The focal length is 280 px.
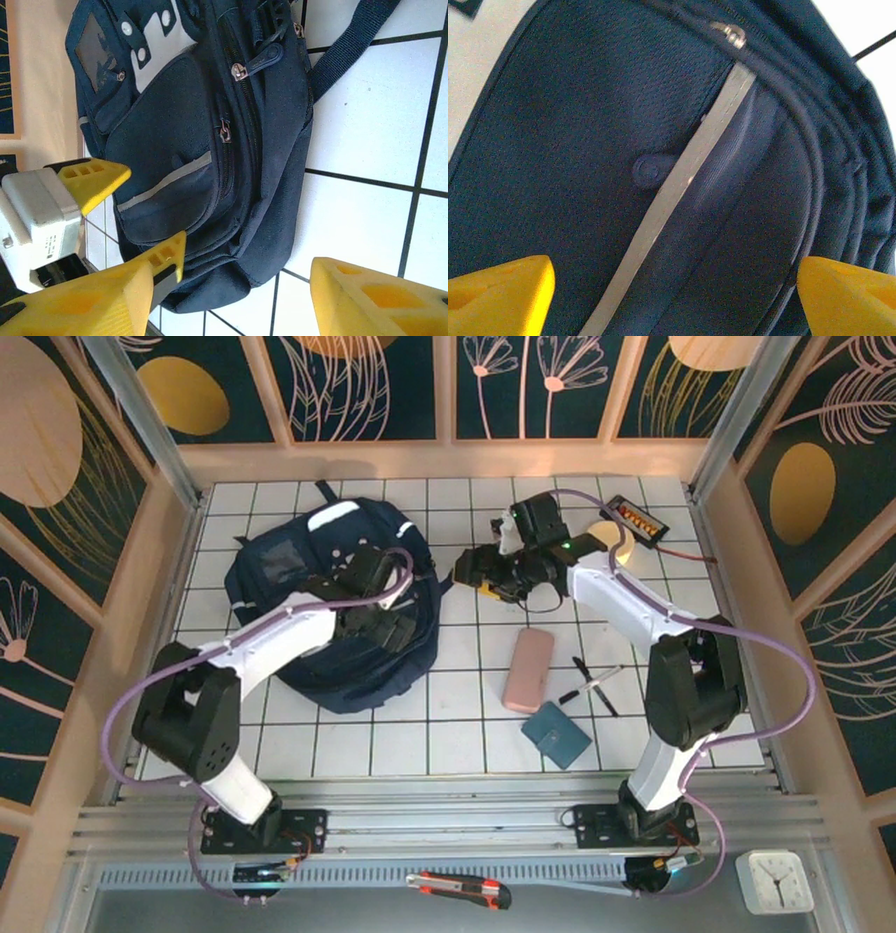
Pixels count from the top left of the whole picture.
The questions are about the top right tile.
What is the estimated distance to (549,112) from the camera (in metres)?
0.125

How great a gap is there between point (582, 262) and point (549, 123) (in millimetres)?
64

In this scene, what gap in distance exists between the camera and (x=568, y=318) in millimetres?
124

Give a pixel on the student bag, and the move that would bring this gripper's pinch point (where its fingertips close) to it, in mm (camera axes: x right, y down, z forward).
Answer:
(574, 140), offset (-44, -47, 29)

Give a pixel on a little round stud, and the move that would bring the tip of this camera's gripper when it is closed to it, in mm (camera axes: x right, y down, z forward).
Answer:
[647,170], offset (-11, -34, 21)

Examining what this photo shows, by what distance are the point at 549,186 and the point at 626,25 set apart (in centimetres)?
7.9

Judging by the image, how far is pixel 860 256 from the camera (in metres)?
0.109

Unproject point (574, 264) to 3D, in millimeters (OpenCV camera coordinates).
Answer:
(-43, 43, 124)

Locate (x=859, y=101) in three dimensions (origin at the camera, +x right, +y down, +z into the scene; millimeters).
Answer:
(77, -28, 112)

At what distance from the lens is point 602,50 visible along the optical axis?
12.0cm

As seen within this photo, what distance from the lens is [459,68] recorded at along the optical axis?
5.63 inches

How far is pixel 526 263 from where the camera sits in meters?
0.082

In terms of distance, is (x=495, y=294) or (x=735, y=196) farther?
(x=735, y=196)

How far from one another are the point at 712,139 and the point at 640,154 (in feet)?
0.103

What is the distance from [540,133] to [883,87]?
19.3cm

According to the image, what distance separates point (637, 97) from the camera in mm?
117

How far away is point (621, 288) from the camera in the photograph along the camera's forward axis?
0.115 m

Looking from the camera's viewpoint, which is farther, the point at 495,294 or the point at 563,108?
the point at 563,108
